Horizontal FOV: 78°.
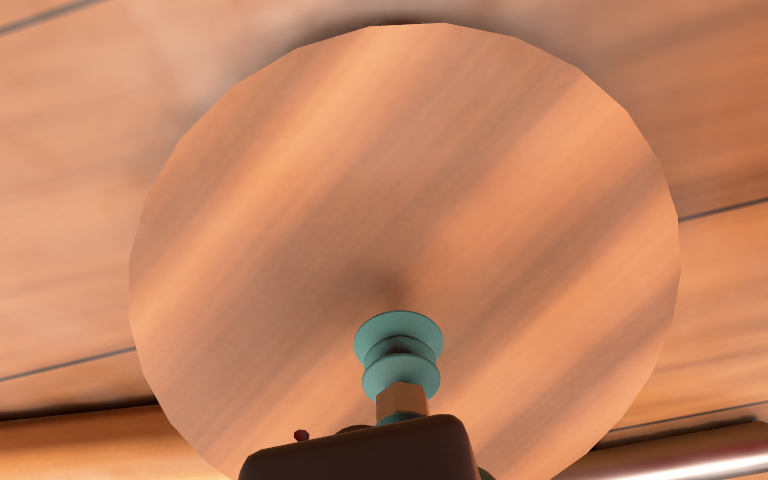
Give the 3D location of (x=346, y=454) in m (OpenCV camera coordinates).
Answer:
(-0.005, 0.028, 0.061)

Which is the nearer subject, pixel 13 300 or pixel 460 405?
pixel 460 405

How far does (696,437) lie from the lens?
0.893 feet

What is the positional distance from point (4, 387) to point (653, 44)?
0.333 metres

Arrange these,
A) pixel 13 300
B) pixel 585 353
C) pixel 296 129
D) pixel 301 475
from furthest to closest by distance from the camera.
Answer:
pixel 13 300
pixel 585 353
pixel 296 129
pixel 301 475

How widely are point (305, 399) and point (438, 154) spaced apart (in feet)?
0.306

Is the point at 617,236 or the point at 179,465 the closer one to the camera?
the point at 617,236

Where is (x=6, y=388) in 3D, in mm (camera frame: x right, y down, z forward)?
(-196, 77, 247)

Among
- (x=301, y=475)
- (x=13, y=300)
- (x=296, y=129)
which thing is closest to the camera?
(x=301, y=475)

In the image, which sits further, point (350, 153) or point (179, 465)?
point (179, 465)

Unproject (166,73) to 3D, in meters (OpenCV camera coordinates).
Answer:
(-0.075, -0.058, 0.165)

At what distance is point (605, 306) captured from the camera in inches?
6.33

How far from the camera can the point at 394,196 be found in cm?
14.1

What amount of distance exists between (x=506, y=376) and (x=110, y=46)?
176 millimetres

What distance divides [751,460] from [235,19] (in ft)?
1.085

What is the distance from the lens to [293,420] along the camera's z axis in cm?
16.5

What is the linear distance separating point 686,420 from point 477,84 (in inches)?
10.03

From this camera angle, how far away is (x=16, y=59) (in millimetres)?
161

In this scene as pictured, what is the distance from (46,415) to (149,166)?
0.173 m

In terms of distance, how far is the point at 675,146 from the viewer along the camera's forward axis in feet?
0.605

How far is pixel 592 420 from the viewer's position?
0.580 feet

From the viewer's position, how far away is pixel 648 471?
0.266 meters

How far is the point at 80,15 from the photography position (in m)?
0.154
